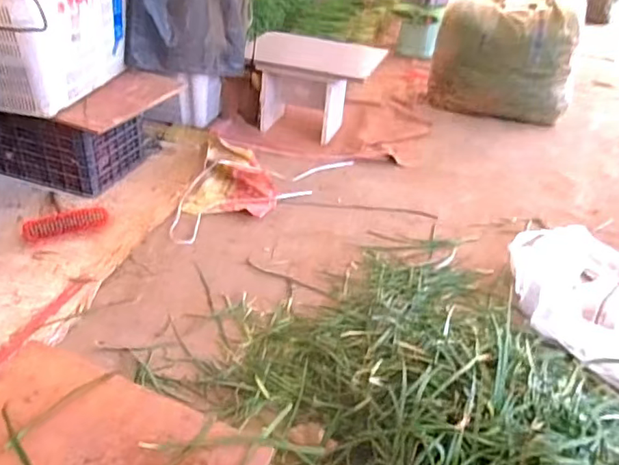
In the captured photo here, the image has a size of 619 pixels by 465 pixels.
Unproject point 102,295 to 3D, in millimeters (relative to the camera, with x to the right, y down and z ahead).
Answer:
(-502, 152, 1265)

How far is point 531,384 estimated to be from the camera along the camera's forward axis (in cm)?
101.7

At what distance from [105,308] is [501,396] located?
87.2 cm

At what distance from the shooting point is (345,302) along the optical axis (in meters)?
1.311

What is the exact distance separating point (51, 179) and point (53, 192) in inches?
1.76

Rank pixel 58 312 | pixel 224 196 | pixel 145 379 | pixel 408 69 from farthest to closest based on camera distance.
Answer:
1. pixel 408 69
2. pixel 224 196
3. pixel 58 312
4. pixel 145 379

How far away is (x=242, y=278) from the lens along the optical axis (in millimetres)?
1366

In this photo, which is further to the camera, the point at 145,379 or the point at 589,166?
the point at 589,166

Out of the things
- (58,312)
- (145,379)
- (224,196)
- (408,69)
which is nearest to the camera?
(145,379)

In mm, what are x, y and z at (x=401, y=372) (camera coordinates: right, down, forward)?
(175, 269, 1043)

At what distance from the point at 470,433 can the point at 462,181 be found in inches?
41.19

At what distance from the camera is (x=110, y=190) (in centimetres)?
165.7

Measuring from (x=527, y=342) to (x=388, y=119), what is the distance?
1.198 meters

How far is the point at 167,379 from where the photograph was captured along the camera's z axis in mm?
1099

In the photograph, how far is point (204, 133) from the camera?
193.4cm

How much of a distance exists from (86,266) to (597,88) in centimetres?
225.7

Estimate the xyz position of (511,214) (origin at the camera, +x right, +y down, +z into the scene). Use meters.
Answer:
(0.617, -0.053, 1.702)

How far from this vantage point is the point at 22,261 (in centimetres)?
132.2

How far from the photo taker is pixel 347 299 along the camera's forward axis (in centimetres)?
132.2

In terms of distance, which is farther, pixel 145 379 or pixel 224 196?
pixel 224 196

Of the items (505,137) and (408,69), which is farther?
(408,69)

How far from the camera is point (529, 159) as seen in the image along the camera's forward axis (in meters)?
1.967

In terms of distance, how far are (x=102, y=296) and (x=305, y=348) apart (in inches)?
20.00
